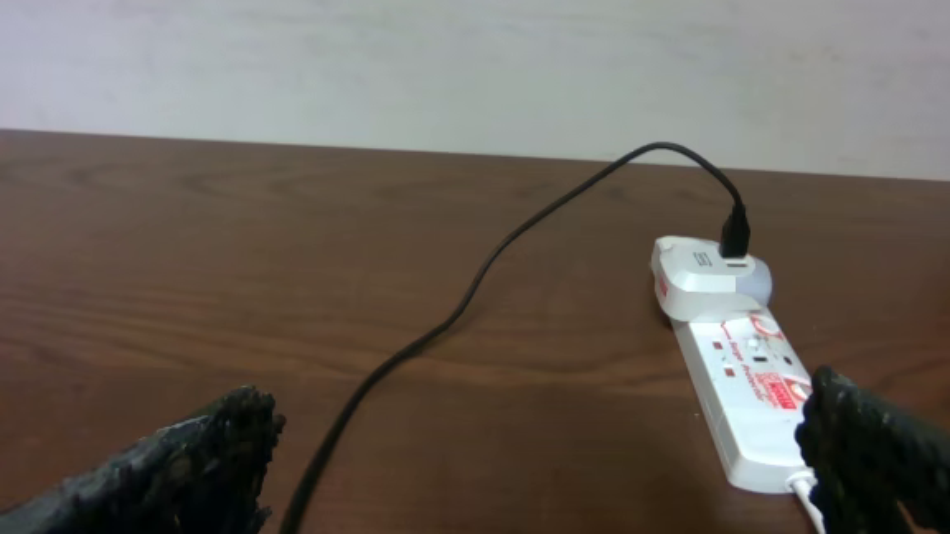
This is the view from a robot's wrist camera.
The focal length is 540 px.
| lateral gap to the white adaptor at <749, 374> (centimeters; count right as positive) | +12.8 |
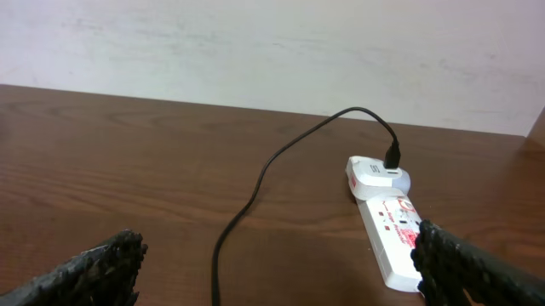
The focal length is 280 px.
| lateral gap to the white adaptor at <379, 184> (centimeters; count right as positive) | +12.9 |
